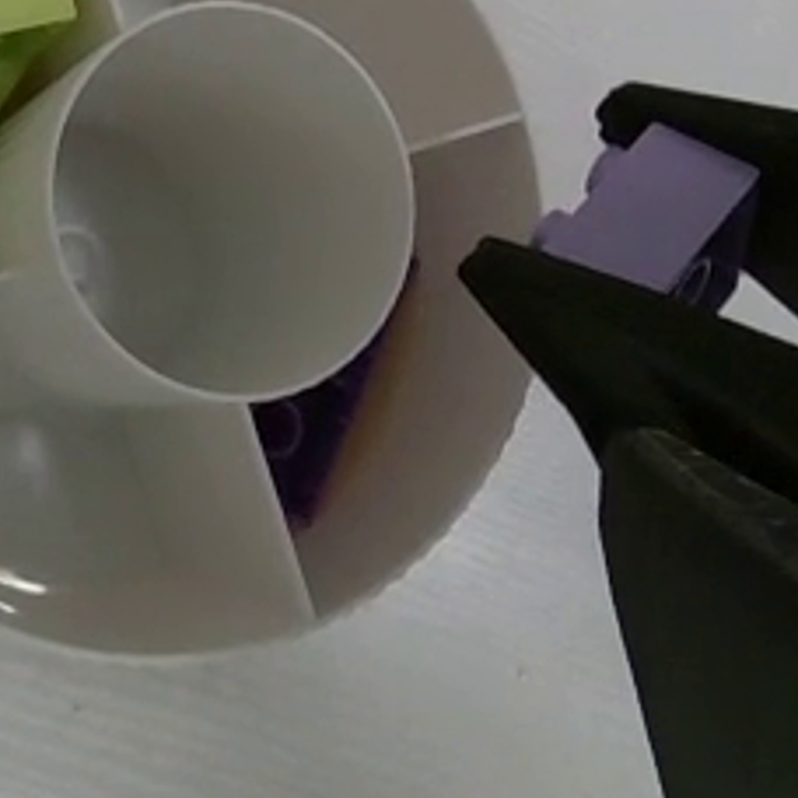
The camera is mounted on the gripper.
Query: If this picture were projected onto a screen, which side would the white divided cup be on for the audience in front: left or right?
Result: Left
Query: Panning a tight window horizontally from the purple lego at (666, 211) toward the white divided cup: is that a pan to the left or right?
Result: Left
